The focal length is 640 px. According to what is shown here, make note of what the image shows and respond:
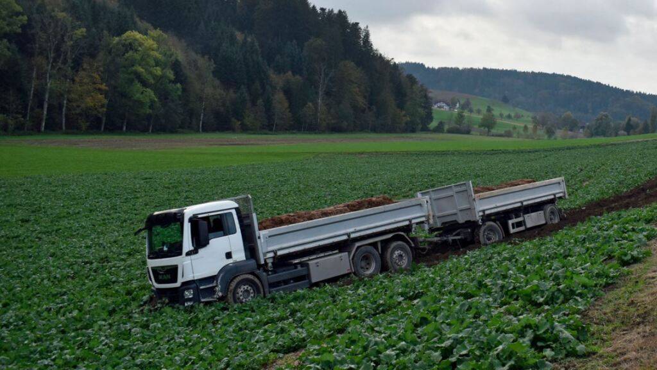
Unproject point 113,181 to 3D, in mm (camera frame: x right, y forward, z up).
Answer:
(-15043, 44781, 247)

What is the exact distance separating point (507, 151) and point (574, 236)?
64856mm

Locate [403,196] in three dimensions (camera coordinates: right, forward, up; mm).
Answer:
(4329, 37000, -687)

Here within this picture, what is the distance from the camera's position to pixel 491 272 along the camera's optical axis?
13016 millimetres

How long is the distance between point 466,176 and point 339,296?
3086 cm

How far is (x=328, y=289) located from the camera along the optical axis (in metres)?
15.7

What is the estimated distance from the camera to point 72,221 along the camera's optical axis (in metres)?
30.0

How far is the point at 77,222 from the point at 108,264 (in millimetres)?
9500

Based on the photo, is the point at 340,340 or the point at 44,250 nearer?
the point at 340,340

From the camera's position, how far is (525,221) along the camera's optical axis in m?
22.1

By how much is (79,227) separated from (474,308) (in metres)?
23.0

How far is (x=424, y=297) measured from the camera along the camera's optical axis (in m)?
11.9

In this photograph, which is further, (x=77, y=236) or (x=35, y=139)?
(x=35, y=139)

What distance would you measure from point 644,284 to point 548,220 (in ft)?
43.2

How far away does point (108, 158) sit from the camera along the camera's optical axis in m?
61.0

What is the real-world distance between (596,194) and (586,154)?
38023mm

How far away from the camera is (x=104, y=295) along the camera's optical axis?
17.5 metres

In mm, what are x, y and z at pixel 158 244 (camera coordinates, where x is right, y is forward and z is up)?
(-4120, 15453, -1435)

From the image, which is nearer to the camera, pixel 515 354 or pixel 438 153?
pixel 515 354

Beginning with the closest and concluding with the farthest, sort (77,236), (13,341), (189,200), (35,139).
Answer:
(13,341) < (77,236) < (189,200) < (35,139)

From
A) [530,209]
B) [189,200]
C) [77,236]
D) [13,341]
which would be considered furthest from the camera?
[189,200]

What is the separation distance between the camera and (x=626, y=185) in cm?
3269

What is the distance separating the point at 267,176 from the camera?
47875 millimetres
